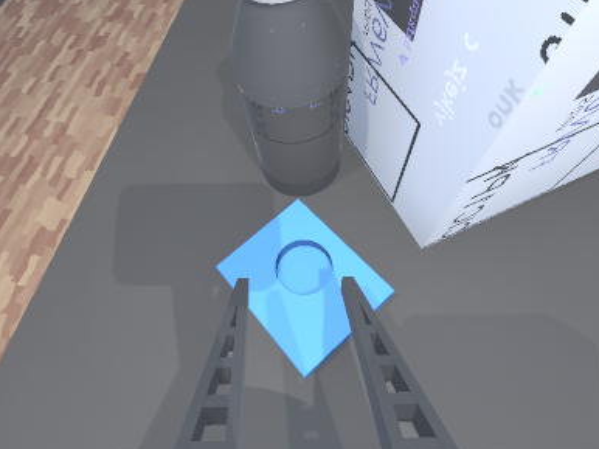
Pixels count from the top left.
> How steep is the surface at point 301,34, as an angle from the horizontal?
~67 degrees
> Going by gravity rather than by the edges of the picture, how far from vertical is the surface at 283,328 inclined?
~90 degrees
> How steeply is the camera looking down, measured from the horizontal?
~66 degrees
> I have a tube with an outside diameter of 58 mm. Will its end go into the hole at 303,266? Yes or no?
No
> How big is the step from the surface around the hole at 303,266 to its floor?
~9 mm
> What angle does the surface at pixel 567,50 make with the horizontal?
~90 degrees
